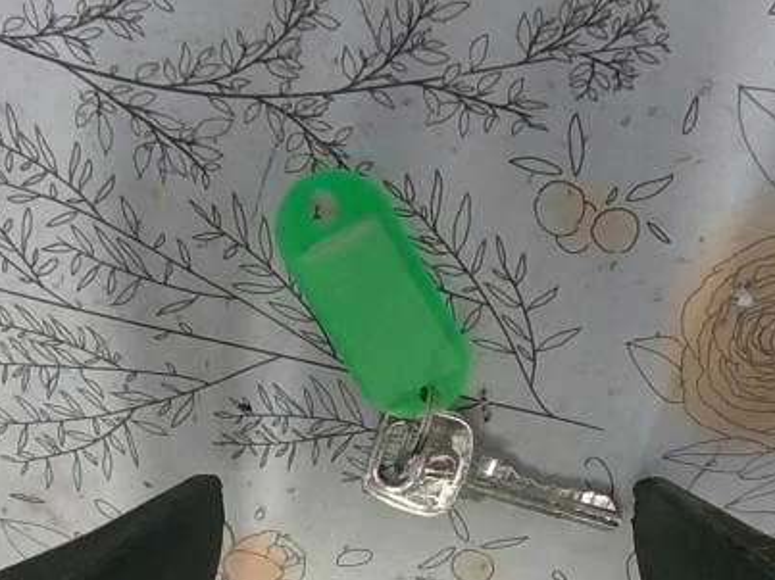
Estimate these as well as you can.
Input: Scanning this photo from top to bottom, which do you reach first, the green tag @ (x=356, y=269) or the key @ (x=420, y=483)?
Output: The green tag
Input: If the photo were rotated 90 degrees clockwise, which would be further right: the green tag @ (x=356, y=269) or the key @ (x=420, y=483)?
Output: The green tag
